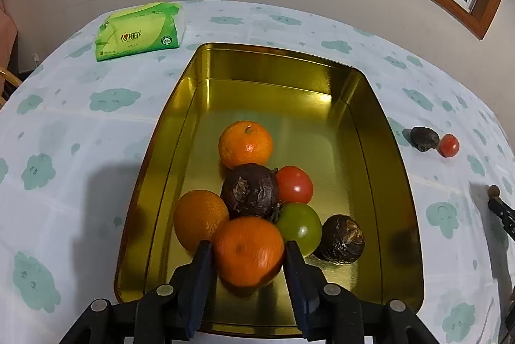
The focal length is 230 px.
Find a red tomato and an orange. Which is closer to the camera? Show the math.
Red tomato: at (295, 184), depth ~ 15.0 cm
Orange: at (249, 252), depth ~ 10.3 cm
Compare the depths: 10.3 < 15.0
Answer: orange
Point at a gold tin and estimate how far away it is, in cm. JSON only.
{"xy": [393, 174], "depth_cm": 15.1}
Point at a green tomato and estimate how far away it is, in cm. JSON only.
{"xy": [300, 229], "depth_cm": 12.9}
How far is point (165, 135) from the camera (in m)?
0.149
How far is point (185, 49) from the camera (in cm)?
27.1
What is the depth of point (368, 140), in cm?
19.3
